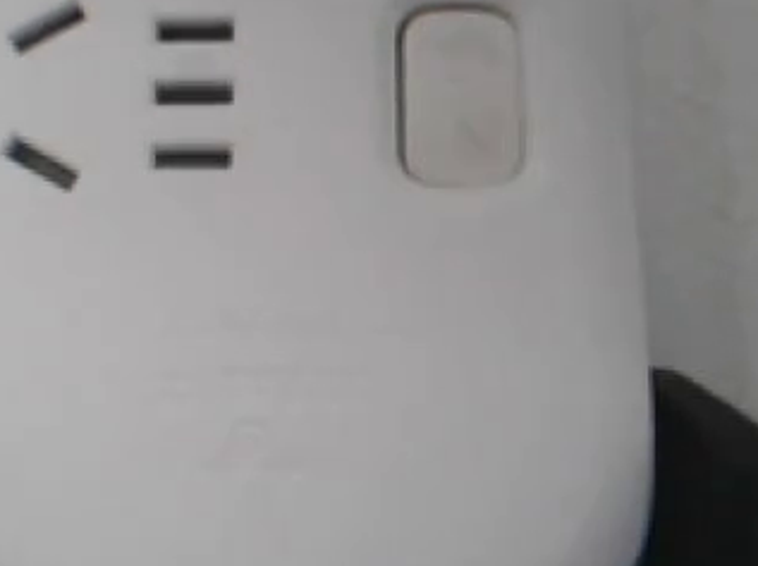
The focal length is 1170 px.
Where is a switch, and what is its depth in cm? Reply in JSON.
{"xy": [457, 53], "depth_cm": 11.1}
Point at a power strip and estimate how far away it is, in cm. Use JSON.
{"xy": [261, 359], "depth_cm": 10.5}
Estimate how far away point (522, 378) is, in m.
0.10
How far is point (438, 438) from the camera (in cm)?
10.2
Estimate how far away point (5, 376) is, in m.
0.11
